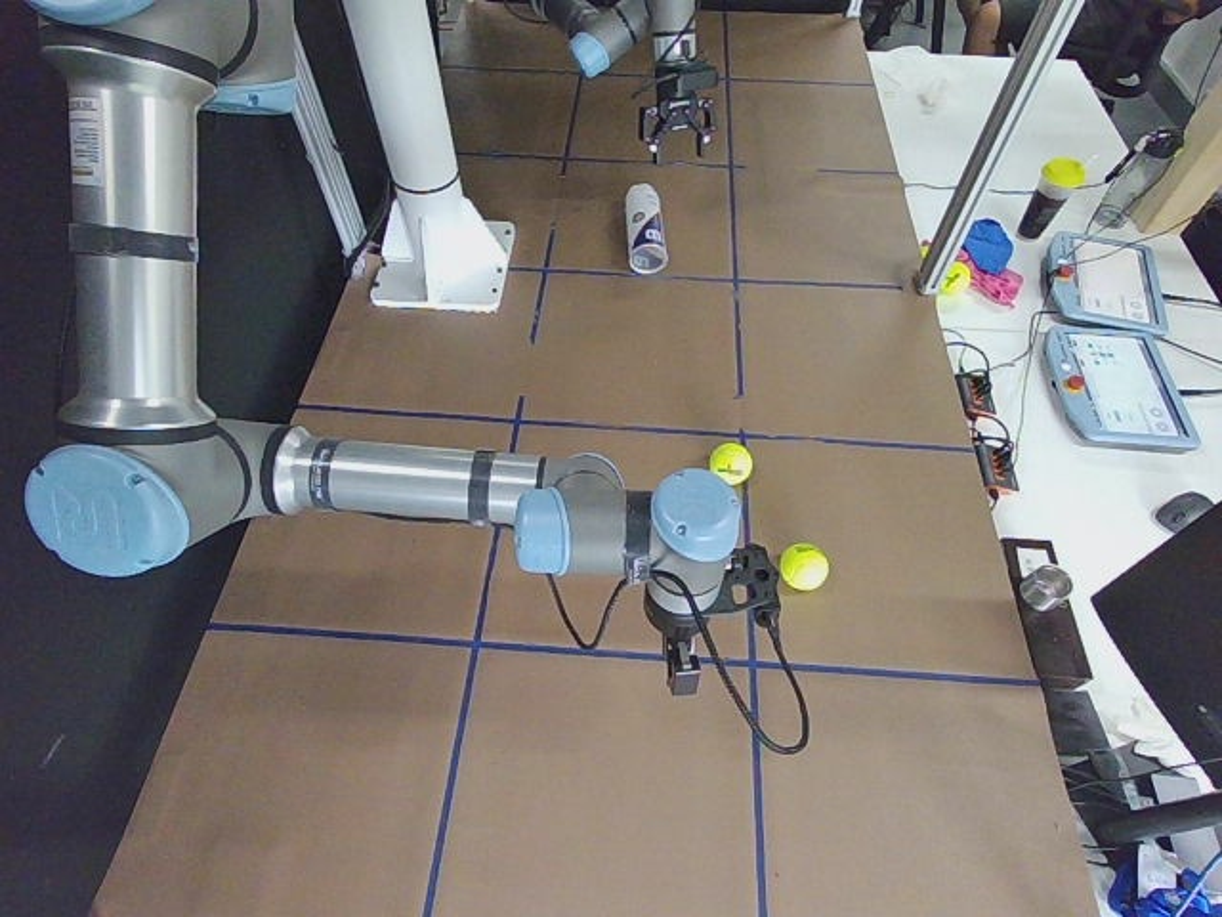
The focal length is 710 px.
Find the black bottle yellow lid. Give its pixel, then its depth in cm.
(1060, 176), 155.9 cm
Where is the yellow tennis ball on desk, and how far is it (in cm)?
(959, 276), 154.6 cm
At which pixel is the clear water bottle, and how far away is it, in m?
(1144, 169), 1.651 m
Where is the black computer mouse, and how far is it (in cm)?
(1175, 511), 125.5 cm
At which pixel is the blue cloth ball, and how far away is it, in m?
(988, 243), 1.662 m
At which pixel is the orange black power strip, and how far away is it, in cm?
(974, 388), 138.3 cm
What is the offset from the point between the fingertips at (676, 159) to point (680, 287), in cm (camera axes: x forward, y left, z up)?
9.3, -1.7, -22.6
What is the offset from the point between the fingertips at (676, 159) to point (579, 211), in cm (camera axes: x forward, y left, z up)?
22.8, 19.8, -2.3
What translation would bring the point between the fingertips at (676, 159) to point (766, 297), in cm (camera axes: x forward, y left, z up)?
7.8, -19.1, -24.9
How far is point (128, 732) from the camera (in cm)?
103.3
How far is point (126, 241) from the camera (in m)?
0.549
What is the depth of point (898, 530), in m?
1.127
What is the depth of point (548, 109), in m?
1.835
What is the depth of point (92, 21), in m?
0.500
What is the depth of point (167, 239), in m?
0.564
